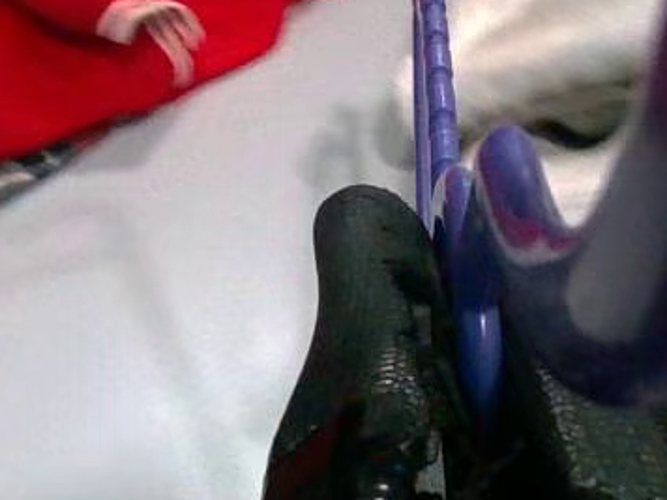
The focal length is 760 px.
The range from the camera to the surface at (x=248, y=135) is 33.1 centimeters.
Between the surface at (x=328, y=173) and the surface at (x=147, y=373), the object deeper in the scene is the surface at (x=328, y=173).
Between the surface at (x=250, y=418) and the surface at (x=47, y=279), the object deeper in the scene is the surface at (x=47, y=279).
